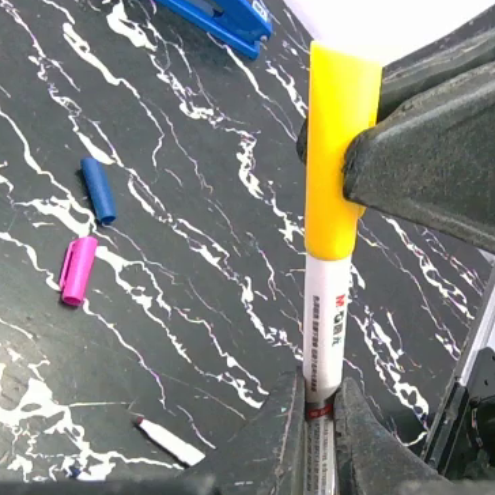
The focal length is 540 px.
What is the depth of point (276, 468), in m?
0.085
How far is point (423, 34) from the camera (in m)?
0.587
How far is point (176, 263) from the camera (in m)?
0.361
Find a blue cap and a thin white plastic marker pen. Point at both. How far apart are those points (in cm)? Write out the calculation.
Blue cap: at (93, 170), depth ≈ 33.4 cm
Thin white plastic marker pen: at (343, 82), depth ≈ 8.9 cm
Offset across the image ≈ 15.9 cm
Depth offset = 33.4 − 8.9 = 24.5 cm
Distance = √(offset across the image² + depth offset²) = √(15.9² + 24.5²) = 29.2 cm
